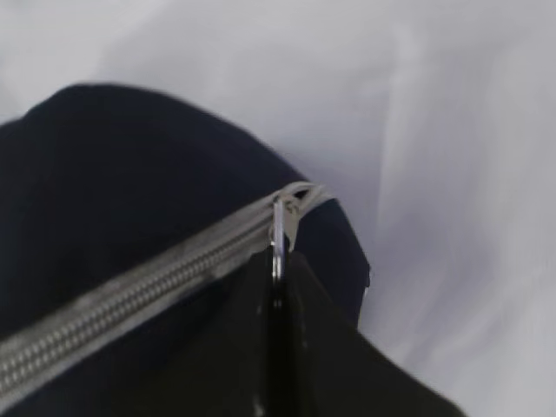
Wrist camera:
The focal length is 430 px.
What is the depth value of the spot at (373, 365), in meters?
Around 0.068 meters.
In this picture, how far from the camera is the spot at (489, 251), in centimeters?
Around 30.0 centimeters.
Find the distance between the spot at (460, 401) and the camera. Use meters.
Around 0.296 meters.
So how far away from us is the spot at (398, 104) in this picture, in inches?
Around 12.3 inches.
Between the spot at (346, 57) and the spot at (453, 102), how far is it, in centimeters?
Around 8.4 centimeters.
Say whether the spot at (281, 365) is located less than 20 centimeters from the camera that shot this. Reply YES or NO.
YES.
